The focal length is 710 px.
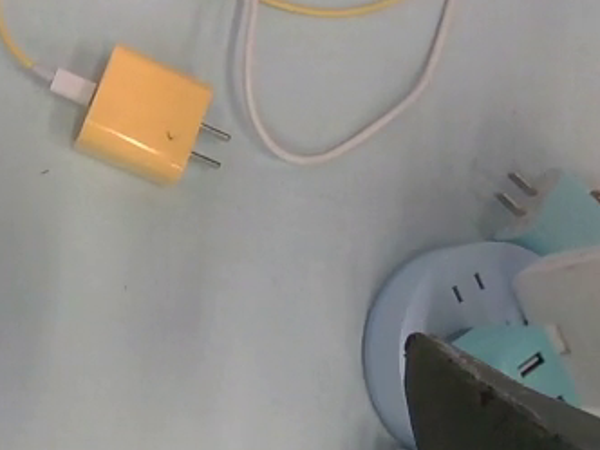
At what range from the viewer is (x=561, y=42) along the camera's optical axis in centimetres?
38.9

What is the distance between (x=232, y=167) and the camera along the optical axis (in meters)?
0.305

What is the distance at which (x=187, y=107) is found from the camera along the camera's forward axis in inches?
10.71

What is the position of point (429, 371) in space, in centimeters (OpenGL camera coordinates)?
(2.4, -2.8, -13.7)

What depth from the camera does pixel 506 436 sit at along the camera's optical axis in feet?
0.333

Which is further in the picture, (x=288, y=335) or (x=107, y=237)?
(x=288, y=335)

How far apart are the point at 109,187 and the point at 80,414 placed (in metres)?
0.092

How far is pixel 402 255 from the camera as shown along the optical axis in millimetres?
333

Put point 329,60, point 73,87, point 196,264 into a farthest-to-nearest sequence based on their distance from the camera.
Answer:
point 329,60
point 196,264
point 73,87

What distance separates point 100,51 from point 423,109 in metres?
0.154

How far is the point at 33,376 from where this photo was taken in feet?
0.850

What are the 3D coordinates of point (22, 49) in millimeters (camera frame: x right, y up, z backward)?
(-111, 71, -275)

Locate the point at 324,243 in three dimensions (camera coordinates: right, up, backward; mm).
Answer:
(10, -8, -318)

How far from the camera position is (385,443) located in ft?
1.041

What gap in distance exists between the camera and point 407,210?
338mm

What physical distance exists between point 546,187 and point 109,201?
0.660ft

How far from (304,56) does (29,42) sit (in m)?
0.121

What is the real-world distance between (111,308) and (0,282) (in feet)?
0.144

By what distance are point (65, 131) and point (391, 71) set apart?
15.5 cm

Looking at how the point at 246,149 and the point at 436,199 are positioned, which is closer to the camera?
the point at 246,149

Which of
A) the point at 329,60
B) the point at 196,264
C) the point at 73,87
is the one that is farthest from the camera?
the point at 329,60

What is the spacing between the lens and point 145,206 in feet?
0.940

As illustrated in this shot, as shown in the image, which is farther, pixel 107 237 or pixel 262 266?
pixel 262 266
